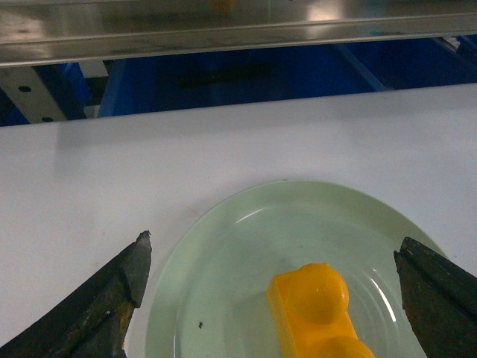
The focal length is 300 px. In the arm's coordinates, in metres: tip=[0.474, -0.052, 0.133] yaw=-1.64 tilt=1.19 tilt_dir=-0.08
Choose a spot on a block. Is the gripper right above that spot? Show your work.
Block: at (317, 309)
Where the gripper would land: (260, 321)
Error right in the image ≈ 0.023 m
Error up in the image ≈ -0.006 m, after correcting for the viewing angle (in raw pixels, the point is above the landing spot)
Image right, in the arm's axes = (cos(yaw), sin(yaw)) = (cos(-1.64), sin(-1.64)) = (-0.069, -0.998)
Image up, in the arm's axes = (-sin(yaw), cos(yaw)) = (0.998, -0.069)
Move = error right · image right + error up · image up = 0.023 · (-0.069, -0.998) + (-0.006) · (0.998, -0.069) = (-0.008, -0.023) m
Goal = tip + move = (0.474, -0.052) + (-0.008, -0.023) = (0.466, -0.075) m
Length of the move = √((-0.008)² + (-0.023)²) = 0.024 m
Lined up (within 0.02 m)? 0.024 ≥ 0.02, so no
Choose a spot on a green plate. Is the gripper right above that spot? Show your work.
Green plate: at (223, 283)
Where the gripper would land: (260, 321)
Error right in the image ≈ -0.022 m
Error up in the image ≈ 0.023 m
Image right, in the arm's axes = (cos(yaw), sin(yaw)) = (cos(-1.64), sin(-1.64)) = (-0.069, -0.998)
Image up, in the arm's axes = (-sin(yaw), cos(yaw)) = (0.998, -0.069)
Move = error right · image right + error up · image up = -0.022 · (-0.069, -0.998) + 0.023 · (0.998, -0.069) = (0.024, 0.020) m
Goal = tip + move = (0.474, -0.052) + (0.024, 0.020) = (0.498, -0.032) m
Length of the move = √(0.024² + 0.020²) = 0.031 m
Lined up (within 0.02 m)? 0.031 ≥ 0.02, so no
